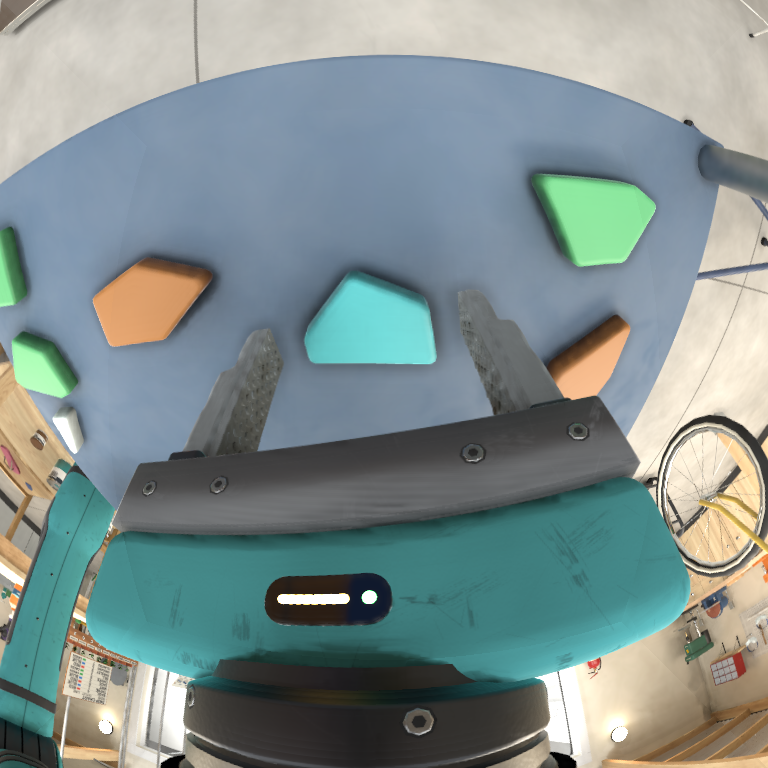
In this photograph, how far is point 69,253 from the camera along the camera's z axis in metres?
0.13

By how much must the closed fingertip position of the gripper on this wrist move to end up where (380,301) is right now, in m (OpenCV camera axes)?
(0.007, -0.011, -0.002)

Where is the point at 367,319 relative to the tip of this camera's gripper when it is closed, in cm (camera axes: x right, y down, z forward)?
(0.1, -0.4, 0.3)

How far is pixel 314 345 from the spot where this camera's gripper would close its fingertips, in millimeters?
27

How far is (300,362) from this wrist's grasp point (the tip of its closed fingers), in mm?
50

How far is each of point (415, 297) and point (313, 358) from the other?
0.183 ft

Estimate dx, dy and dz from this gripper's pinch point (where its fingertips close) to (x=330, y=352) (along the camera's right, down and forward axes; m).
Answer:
(-0.017, 0.009, 0.013)

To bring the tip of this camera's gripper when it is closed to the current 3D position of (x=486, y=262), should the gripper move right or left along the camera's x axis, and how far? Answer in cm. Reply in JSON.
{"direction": "right", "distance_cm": 5.6}

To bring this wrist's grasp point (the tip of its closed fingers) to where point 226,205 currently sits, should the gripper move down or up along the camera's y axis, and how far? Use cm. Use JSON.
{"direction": "up", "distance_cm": 5.4}

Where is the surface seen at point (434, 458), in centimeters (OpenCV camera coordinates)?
(0.9, 1.3, 6.1)

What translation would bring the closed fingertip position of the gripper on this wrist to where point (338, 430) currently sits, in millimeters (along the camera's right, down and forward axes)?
(-20, 53, 65)

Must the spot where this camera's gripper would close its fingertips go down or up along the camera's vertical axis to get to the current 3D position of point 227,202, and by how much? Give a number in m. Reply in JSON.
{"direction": "up", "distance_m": 0.055}

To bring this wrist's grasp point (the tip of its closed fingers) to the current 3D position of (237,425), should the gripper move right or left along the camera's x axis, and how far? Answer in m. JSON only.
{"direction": "left", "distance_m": 0.039}

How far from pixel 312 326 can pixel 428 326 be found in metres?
0.05

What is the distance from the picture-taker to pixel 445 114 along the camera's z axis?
0.361 ft

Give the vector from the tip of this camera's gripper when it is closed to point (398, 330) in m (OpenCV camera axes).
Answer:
(0.015, 0.000, 0.007)

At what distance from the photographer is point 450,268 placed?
154 millimetres

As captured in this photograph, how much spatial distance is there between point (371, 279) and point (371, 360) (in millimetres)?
39

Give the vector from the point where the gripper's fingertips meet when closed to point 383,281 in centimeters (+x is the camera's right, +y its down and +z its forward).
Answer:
(0.8, -2.2, 0.3)

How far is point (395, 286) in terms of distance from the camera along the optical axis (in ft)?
0.51
